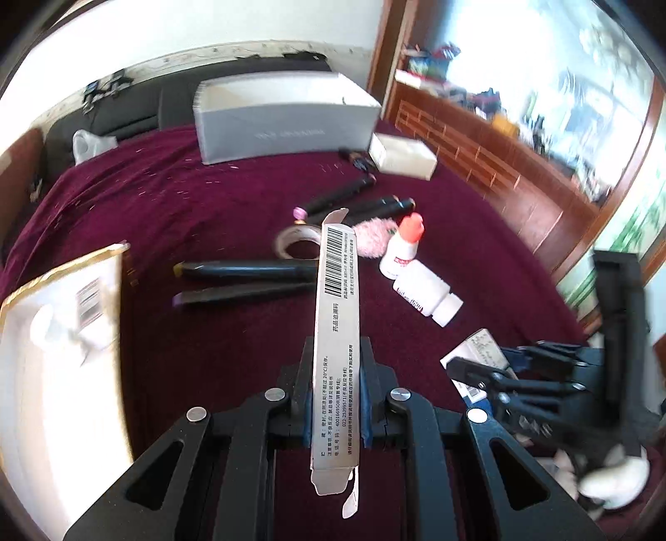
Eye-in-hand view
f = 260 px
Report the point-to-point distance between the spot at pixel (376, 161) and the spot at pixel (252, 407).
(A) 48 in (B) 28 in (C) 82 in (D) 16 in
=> (D)
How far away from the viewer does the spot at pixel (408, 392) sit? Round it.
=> 3 in.
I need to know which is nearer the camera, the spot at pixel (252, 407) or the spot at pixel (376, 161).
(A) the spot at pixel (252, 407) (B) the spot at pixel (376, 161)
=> (A)
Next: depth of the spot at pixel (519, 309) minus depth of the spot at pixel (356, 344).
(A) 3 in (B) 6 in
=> (B)
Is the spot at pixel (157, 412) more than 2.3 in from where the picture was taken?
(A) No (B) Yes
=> (B)
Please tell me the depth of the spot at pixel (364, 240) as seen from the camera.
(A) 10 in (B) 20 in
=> (A)
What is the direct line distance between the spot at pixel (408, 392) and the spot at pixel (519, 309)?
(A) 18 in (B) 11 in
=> (B)
